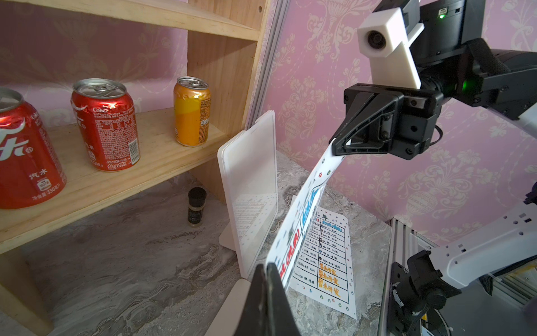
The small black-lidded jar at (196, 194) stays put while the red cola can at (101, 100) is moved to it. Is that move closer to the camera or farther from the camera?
farther
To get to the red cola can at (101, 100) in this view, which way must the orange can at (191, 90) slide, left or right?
left
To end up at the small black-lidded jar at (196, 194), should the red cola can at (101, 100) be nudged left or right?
right
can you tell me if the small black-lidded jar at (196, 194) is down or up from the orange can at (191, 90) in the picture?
down
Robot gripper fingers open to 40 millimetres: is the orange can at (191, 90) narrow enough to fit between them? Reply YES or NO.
NO.
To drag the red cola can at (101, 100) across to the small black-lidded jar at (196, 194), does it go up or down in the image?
down
